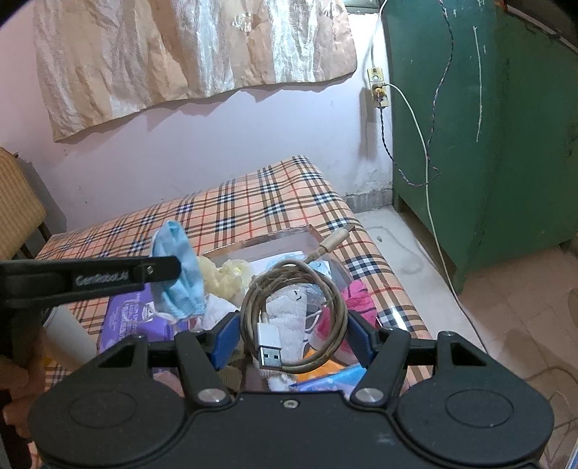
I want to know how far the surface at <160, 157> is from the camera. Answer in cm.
95.3 cm
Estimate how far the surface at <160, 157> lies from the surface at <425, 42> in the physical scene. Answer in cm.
103.7 cm
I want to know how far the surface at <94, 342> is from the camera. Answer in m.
0.306 m
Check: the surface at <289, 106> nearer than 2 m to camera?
Yes
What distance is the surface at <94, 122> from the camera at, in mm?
744 mm
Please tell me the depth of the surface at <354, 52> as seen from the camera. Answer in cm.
78.4 cm
